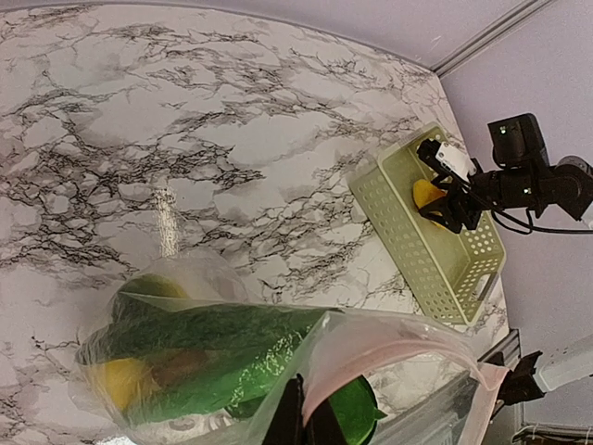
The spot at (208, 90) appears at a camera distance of 39.2cm.
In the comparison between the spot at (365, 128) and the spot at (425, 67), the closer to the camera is the spot at (365, 128).
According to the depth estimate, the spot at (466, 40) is 62.9cm from the camera.
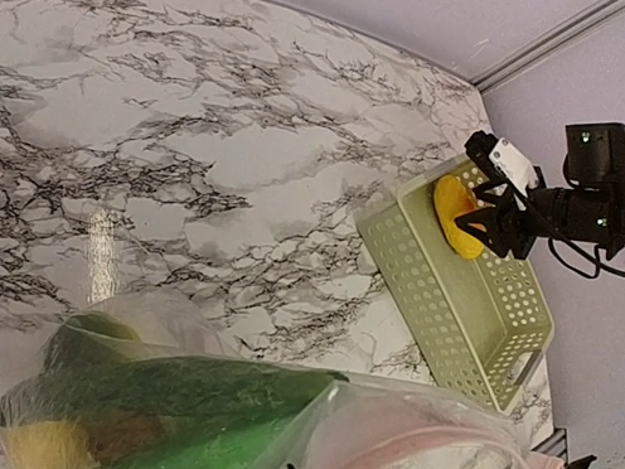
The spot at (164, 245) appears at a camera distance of 36.3cm.
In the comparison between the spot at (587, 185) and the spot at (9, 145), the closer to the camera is the spot at (9, 145).
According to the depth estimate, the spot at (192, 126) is 41.7cm from the camera.
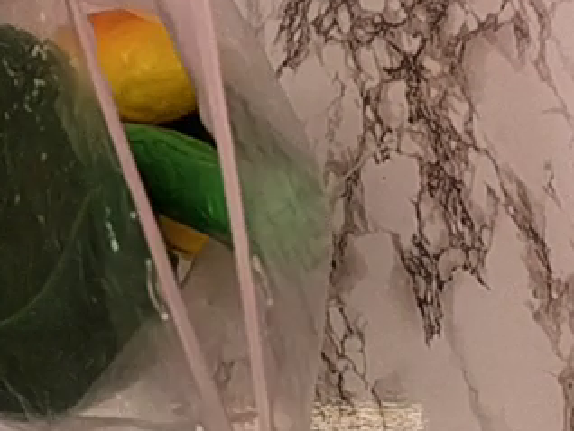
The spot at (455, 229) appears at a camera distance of 40.5cm.
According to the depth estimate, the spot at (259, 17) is 43.6cm from the camera.
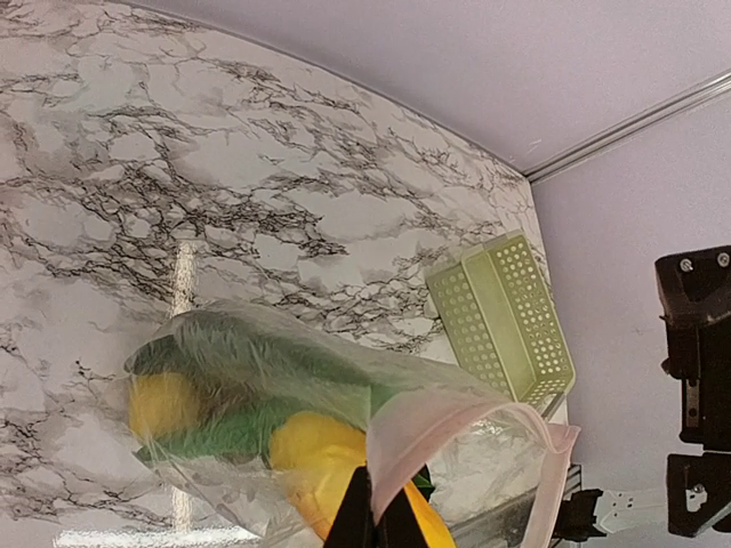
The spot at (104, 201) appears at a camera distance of 32.1cm.
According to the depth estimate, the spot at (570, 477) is 69.2cm from the camera.
